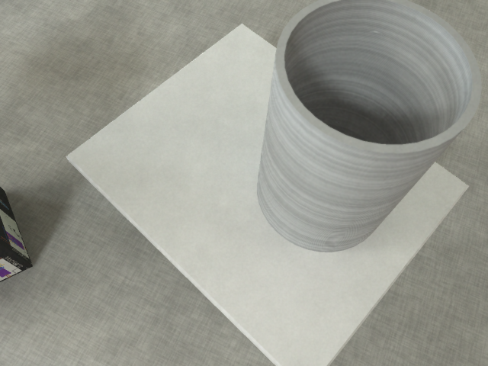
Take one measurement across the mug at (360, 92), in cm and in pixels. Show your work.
Physical size: about 11.2 cm
Endpoints: (260, 206), (431, 12)
Size in pixels = sqrt((431 - 260)^2 + (206 - 12)^2) = 259 px
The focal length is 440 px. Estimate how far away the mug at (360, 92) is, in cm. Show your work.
Distance = focal length * physical size / size in pixels = 440 * 11.2 / 259 = 19.0 cm
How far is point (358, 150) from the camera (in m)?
0.132
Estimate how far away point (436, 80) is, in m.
0.167
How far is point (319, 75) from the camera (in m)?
0.196
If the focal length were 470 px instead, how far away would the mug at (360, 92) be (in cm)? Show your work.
Distance = focal length * physical size / size in pixels = 470 * 11.2 / 259 = 20.3 cm
